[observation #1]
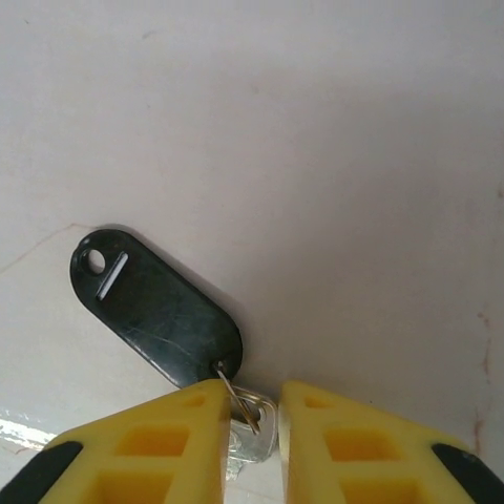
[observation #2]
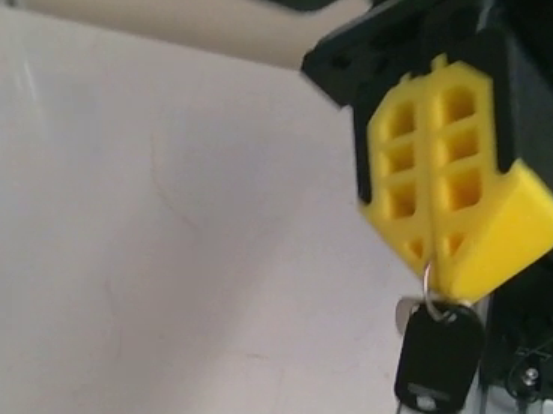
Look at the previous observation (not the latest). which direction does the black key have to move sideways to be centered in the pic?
right
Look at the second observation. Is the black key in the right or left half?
right
